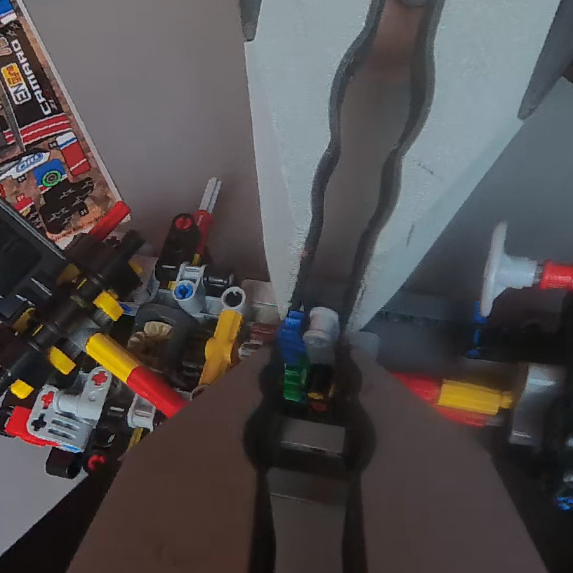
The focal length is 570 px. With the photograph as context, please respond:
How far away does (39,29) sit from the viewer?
0.30m

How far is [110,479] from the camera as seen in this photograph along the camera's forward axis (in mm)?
87

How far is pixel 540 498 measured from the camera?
80 millimetres

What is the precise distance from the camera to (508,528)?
0.245 feet

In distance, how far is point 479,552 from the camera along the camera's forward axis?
2.78 inches

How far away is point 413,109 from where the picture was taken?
0.15 m

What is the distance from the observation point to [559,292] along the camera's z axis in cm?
18.5
